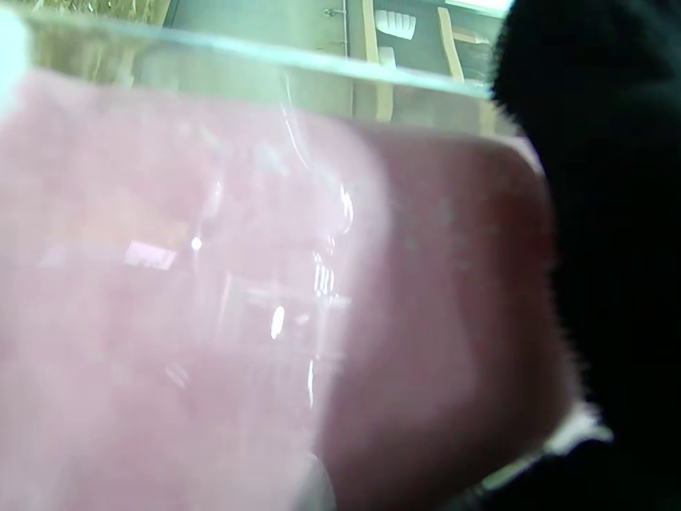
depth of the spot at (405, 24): 934 millimeters.
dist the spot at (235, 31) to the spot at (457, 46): 531 millimeters.
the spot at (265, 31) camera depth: 812 millimeters.
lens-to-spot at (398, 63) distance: 871 millimeters.
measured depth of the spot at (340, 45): 845 millimeters.
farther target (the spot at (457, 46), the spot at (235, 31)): The spot at (457, 46).
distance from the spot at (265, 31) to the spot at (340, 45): 162 millimeters.
